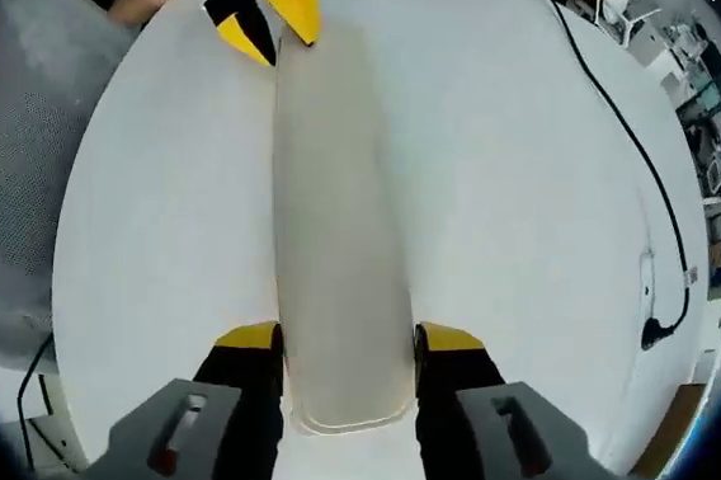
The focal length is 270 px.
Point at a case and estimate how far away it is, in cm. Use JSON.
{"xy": [343, 202], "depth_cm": 12.1}
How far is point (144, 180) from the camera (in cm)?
15.1
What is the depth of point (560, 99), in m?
0.179
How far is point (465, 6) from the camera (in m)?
0.211
